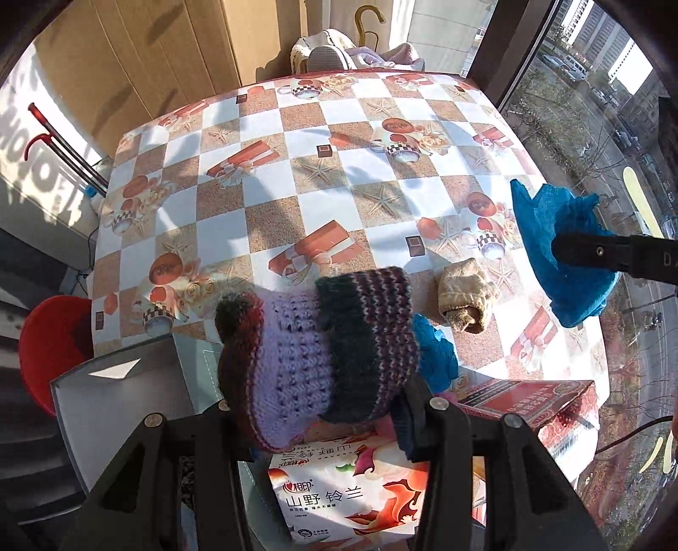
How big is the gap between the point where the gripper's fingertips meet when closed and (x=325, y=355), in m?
0.057

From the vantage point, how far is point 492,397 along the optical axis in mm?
196

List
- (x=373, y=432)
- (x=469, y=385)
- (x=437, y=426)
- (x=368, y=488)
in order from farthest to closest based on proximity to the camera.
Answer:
1. (x=469, y=385)
2. (x=373, y=432)
3. (x=368, y=488)
4. (x=437, y=426)

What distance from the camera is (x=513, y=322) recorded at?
0.894 feet

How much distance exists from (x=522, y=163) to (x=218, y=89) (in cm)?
69.0

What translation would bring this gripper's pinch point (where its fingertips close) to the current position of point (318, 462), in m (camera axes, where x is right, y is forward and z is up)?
(-0.011, 0.048, -0.107)

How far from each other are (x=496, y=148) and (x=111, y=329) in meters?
0.672

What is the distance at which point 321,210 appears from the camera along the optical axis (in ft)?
0.984

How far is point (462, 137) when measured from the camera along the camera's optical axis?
347 millimetres

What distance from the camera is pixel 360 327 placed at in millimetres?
78

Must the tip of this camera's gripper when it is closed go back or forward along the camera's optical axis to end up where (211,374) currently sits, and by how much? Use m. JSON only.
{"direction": "forward", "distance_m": 0.063}

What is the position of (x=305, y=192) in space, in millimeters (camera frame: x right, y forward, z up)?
(-33, 305, 119)

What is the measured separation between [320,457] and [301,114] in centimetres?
44.9

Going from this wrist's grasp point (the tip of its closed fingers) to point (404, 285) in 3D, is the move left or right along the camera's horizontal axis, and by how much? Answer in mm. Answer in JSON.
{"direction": "right", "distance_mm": 24}

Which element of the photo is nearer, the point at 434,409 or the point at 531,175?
the point at 434,409

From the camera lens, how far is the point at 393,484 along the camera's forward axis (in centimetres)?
16.6

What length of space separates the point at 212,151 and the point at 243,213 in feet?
0.448

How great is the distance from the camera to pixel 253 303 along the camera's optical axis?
0.230 feet

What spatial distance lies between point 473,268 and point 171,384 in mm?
365

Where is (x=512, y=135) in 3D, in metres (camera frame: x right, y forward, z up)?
(0.363, 0.363, 0.309)

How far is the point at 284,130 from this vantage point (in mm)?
334

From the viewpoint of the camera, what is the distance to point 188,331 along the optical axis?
25.8 cm

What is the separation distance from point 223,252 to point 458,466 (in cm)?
29.7

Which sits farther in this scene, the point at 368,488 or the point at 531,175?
the point at 531,175

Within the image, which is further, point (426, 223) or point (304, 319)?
point (426, 223)

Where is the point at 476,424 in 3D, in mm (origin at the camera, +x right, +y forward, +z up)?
(48, 69, -45)

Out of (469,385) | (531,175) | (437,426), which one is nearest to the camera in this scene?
(437,426)
